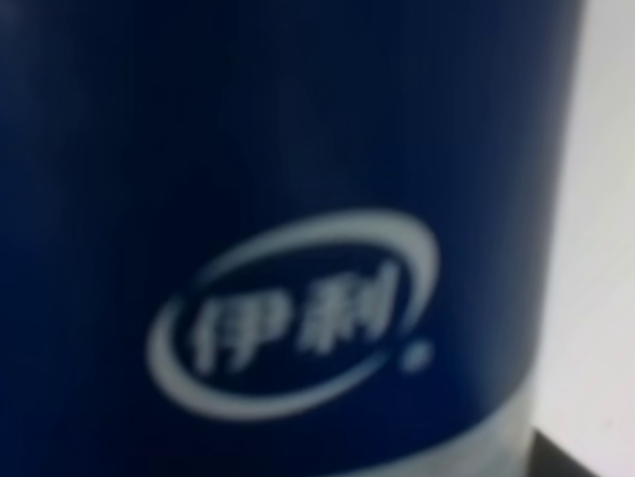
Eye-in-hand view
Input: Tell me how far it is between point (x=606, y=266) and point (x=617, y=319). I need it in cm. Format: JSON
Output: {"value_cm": 1.9}
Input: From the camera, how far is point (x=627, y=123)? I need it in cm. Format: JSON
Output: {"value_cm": 31.2}
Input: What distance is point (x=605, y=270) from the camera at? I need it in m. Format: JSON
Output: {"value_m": 0.312}
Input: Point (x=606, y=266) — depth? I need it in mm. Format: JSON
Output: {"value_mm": 312}
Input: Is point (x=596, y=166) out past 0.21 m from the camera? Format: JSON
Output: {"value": true}
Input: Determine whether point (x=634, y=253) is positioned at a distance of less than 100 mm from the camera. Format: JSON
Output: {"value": false}
